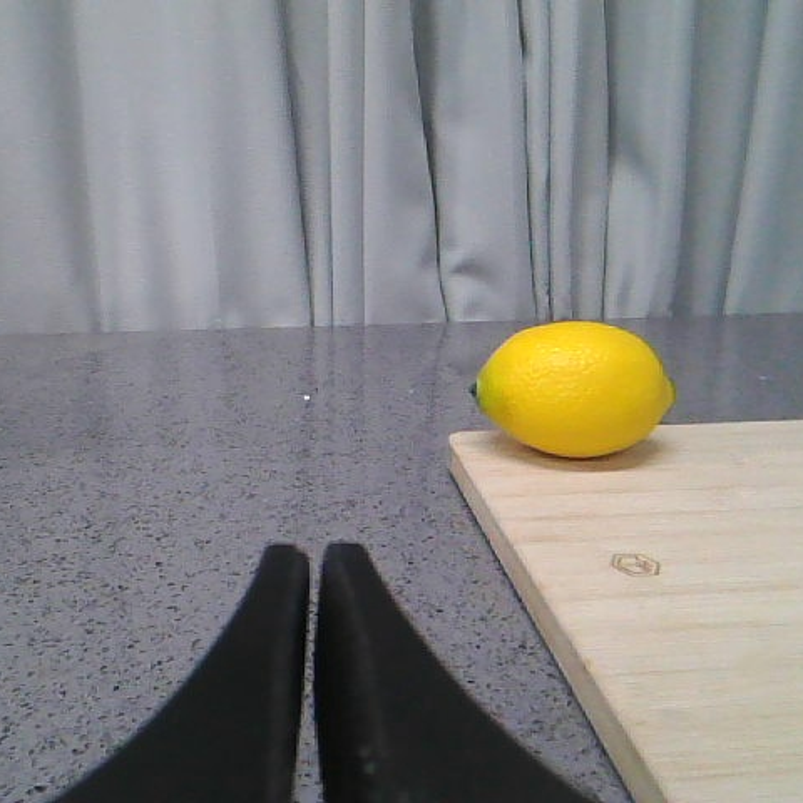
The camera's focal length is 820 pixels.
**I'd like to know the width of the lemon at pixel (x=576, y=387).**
About 7.6 centimeters, judging by the image.

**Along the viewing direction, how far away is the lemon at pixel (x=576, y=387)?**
Around 36.5 centimeters.

